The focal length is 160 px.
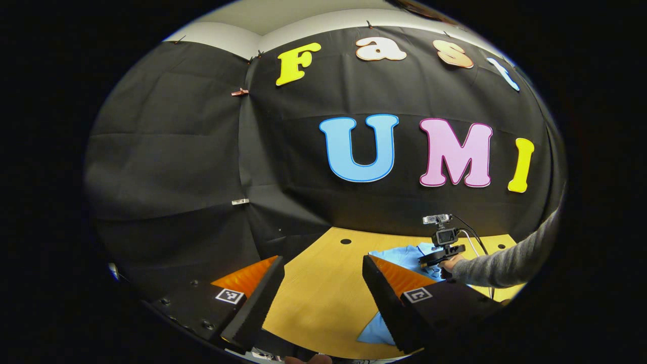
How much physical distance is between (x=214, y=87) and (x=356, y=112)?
2.372ft

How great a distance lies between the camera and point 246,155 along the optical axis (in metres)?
0.773

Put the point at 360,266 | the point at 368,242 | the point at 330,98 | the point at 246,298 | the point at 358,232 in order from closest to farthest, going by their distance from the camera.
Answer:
1. the point at 246,298
2. the point at 360,266
3. the point at 330,98
4. the point at 368,242
5. the point at 358,232

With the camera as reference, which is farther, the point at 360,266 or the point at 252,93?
the point at 252,93

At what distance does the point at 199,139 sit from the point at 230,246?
2.029 ft

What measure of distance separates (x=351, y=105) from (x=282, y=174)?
0.522m

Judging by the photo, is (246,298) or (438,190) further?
(438,190)

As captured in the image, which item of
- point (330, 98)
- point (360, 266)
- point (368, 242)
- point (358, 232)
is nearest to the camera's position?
point (360, 266)

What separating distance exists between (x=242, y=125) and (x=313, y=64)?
1.697ft

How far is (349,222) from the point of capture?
853 mm

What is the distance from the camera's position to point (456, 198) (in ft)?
1.726

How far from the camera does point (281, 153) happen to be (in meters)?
0.797

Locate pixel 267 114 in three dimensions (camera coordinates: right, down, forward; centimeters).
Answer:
(-29.4, -42.7, 74.9)

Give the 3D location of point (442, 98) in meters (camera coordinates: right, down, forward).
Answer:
(0.483, -0.399, 0.426)

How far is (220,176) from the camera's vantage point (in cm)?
66.2

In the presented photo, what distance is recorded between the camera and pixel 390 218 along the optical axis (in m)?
0.723

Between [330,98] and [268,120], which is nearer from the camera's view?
[330,98]

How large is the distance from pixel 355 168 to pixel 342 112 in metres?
0.278

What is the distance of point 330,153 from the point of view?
0.700 m

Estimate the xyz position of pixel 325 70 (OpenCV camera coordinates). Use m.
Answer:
(0.013, -0.618, 0.586)

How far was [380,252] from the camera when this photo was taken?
0.618 metres

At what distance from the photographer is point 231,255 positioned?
68.4cm

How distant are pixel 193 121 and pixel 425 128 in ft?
3.184
